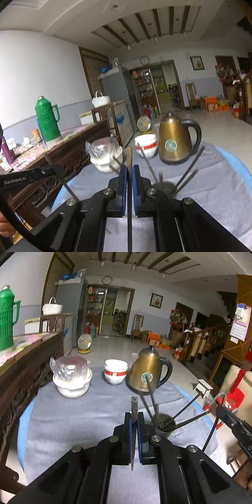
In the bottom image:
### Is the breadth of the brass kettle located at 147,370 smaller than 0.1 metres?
no

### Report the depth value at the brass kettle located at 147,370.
around 0.533 metres

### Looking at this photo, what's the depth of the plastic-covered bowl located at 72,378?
around 0.413 metres

